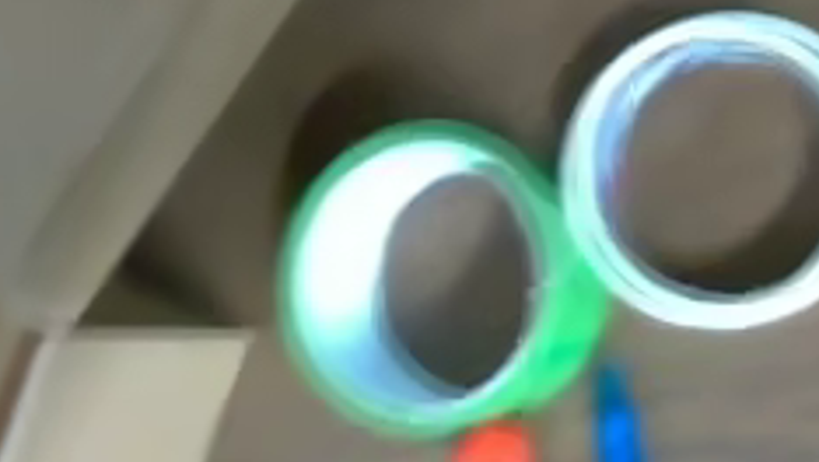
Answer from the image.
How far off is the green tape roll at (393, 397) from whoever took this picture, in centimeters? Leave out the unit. 34.6
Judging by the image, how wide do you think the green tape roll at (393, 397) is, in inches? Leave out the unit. 3.6
